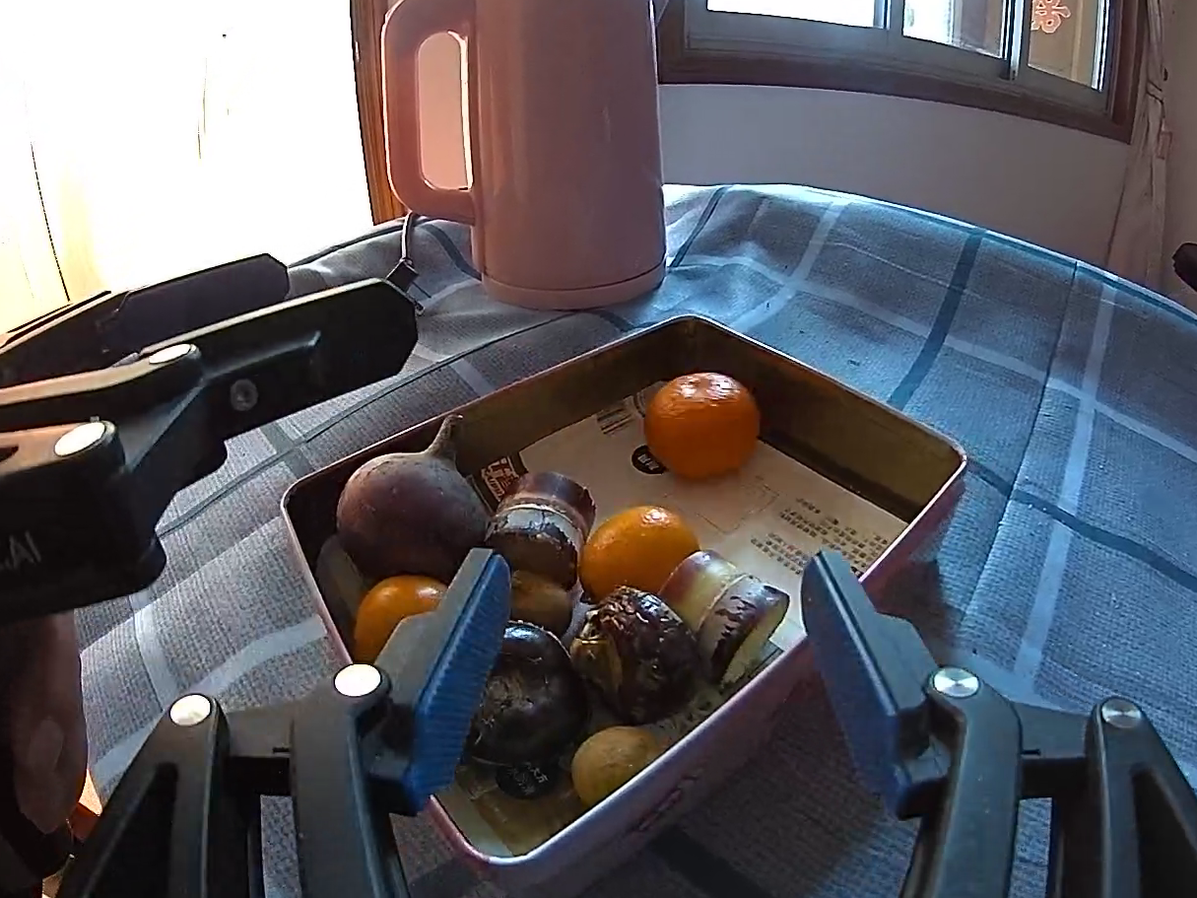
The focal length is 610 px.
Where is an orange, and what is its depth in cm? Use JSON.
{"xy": [702, 421], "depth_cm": 24.0}
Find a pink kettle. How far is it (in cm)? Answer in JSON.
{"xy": [560, 203], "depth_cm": 37.0}
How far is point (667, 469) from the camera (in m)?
0.261
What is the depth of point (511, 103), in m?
0.339
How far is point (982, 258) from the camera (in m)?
0.360
